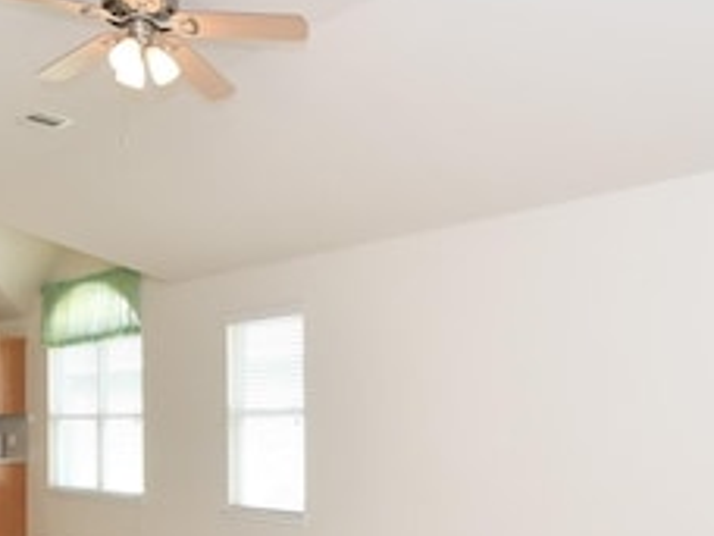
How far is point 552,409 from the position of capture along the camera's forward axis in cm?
482

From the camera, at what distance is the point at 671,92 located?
3921 millimetres

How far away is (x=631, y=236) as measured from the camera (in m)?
4.62

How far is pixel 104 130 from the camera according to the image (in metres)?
5.55

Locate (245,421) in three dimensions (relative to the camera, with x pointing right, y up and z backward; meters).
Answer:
(-0.86, -1.23, -6.86)

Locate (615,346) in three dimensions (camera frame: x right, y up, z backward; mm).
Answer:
(1364, -429, -4586)

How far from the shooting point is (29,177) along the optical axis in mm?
6551

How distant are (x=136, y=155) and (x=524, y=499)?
3191 millimetres

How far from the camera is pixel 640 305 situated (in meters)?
4.52

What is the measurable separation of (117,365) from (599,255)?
207 inches

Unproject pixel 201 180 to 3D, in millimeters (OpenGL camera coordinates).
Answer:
(-968, 508, -5836)

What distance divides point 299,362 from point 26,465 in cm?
469

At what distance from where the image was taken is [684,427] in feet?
13.9

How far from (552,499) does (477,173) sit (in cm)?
183

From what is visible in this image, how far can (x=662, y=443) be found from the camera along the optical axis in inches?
169

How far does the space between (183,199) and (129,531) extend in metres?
3.49

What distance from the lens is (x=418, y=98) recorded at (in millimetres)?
4469

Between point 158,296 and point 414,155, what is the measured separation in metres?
3.68
